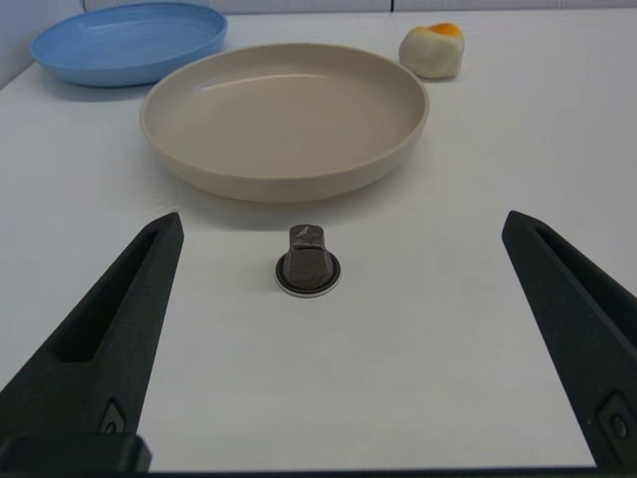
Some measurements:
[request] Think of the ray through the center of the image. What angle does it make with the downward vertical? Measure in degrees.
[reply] 46
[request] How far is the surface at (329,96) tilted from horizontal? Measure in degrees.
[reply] 6
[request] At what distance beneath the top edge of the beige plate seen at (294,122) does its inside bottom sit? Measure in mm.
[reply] 28
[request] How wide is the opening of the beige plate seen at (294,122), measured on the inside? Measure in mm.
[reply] 200
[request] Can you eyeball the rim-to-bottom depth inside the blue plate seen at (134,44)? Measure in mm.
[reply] 24
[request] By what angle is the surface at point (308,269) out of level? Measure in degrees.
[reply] 85
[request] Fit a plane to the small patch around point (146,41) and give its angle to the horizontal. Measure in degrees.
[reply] 6
